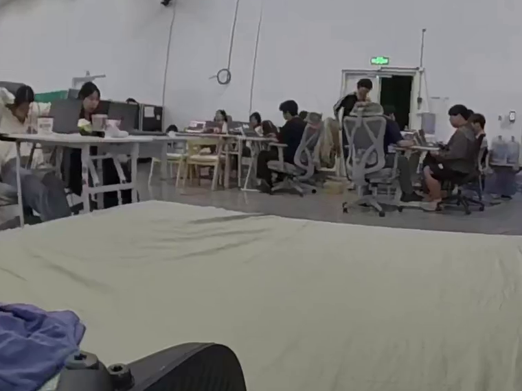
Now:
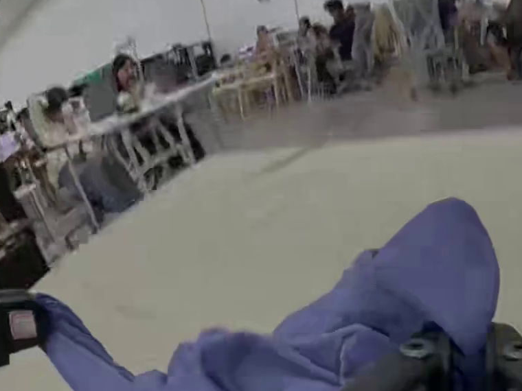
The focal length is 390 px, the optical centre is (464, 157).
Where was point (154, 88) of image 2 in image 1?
[117, 124]
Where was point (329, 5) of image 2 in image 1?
[283, 106]
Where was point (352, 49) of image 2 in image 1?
[295, 153]
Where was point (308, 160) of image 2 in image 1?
[253, 222]
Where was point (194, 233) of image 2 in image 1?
[143, 246]
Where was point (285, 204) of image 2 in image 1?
[231, 245]
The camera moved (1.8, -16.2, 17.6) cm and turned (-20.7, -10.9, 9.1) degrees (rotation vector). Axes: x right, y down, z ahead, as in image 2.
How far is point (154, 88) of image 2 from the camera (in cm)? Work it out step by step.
Same point in image 1: (117, 124)
Lens distortion: too large to triangulate
Estimated depth ≈ 193.3 cm
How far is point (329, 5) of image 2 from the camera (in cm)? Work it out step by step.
Same point in image 1: (283, 106)
Lens distortion: too large to triangulate
Estimated depth ≈ 452.7 cm
